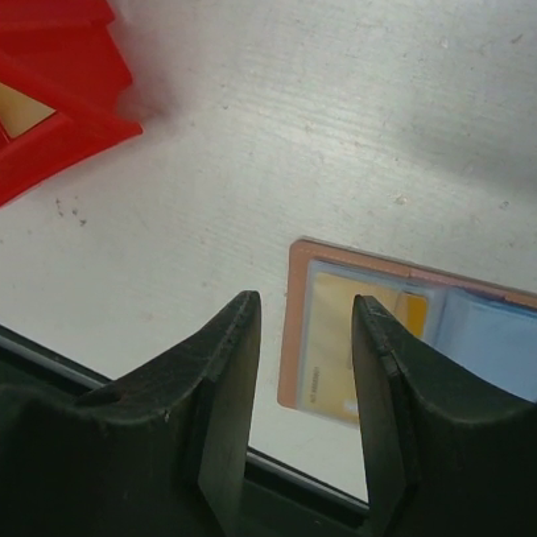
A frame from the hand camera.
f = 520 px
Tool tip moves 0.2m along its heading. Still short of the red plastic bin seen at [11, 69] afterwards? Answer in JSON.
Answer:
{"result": false}
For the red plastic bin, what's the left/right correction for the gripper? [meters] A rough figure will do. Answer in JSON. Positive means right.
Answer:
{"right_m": -0.10}
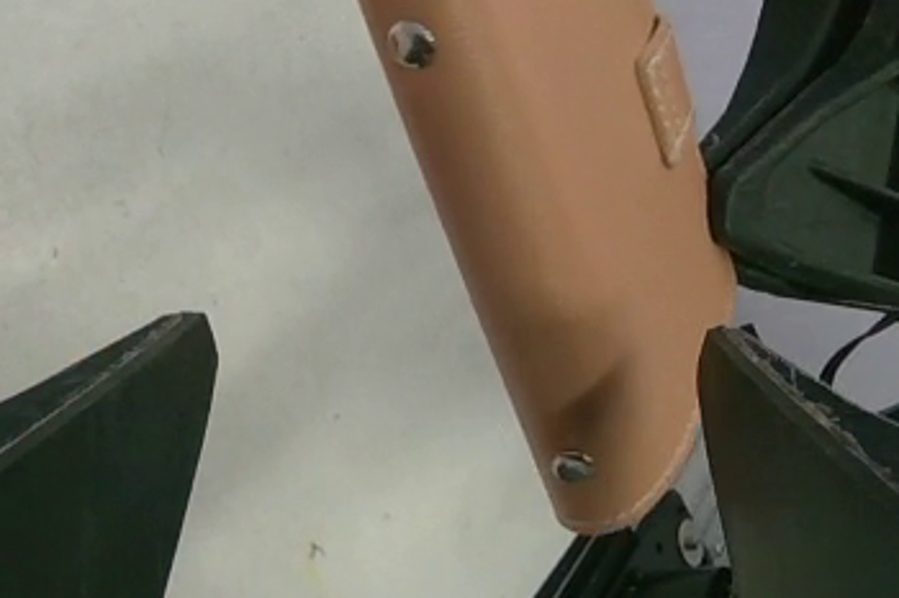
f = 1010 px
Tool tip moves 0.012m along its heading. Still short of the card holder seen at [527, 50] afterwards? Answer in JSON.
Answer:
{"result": true}
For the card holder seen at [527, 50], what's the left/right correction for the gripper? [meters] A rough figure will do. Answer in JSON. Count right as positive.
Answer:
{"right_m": 0.01}
